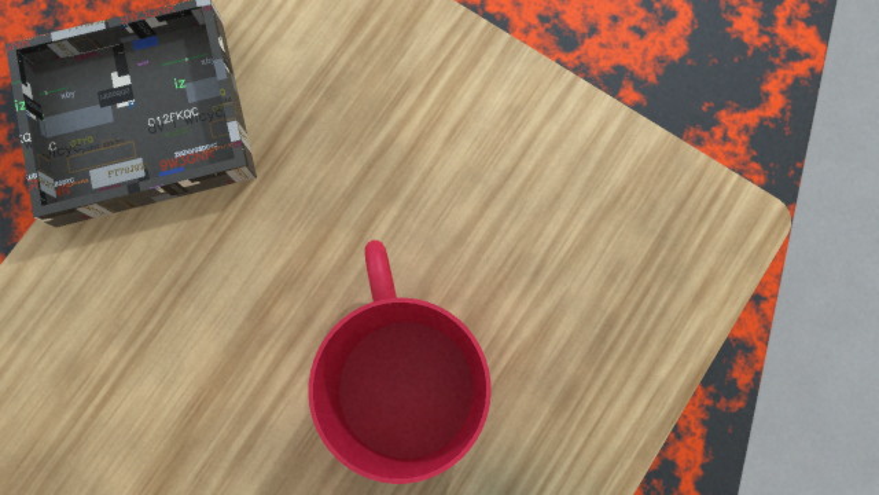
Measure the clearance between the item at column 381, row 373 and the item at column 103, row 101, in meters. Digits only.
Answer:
0.081
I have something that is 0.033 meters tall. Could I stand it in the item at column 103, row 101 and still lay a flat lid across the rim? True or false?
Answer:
false
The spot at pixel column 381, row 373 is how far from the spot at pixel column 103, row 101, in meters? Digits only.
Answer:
0.217
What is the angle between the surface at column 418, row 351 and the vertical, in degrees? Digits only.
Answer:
90
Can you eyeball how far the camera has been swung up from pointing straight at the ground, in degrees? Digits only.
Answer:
11
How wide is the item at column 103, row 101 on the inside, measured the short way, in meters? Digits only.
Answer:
0.090
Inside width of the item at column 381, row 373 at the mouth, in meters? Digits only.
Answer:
0.076
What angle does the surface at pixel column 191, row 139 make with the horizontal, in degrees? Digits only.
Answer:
0
